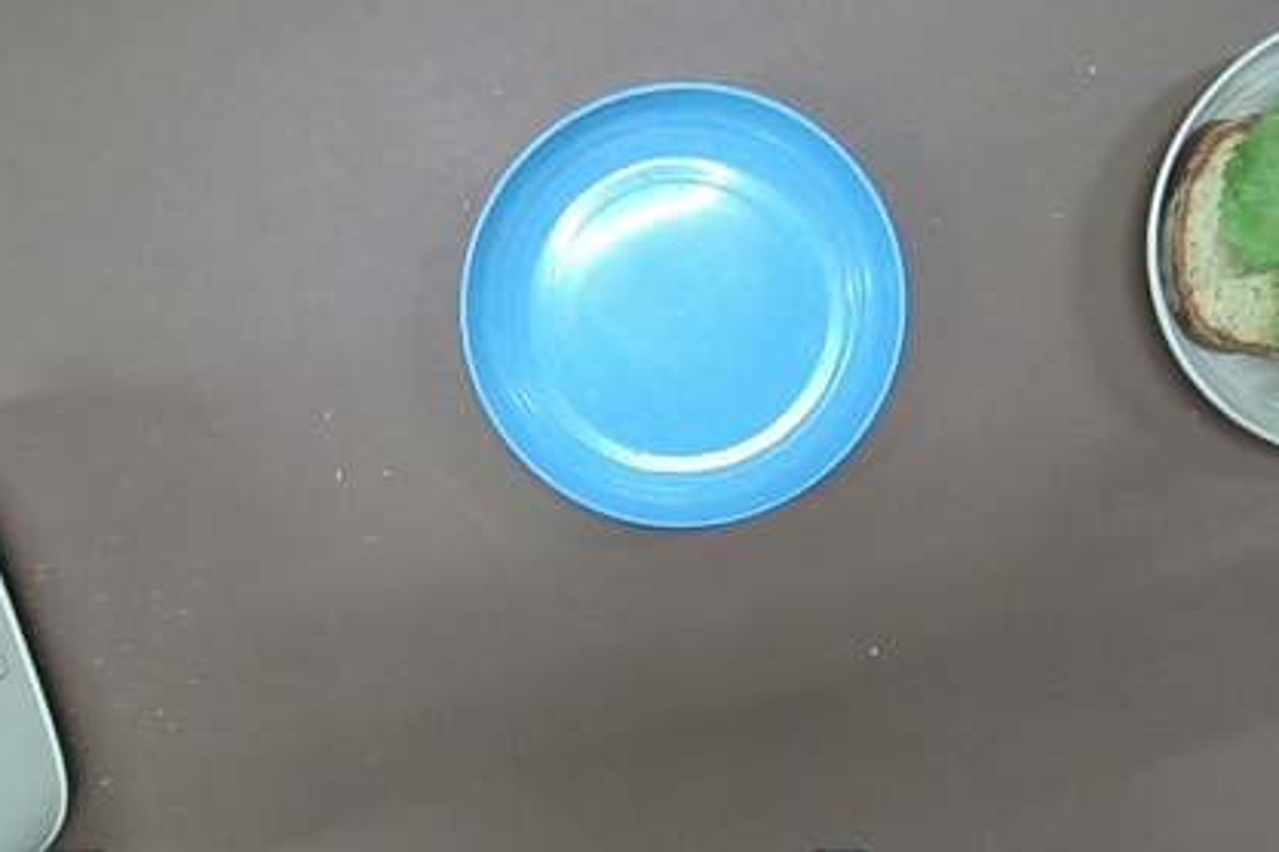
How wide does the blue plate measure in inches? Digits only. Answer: 7.8
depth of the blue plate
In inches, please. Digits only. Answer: 21.6
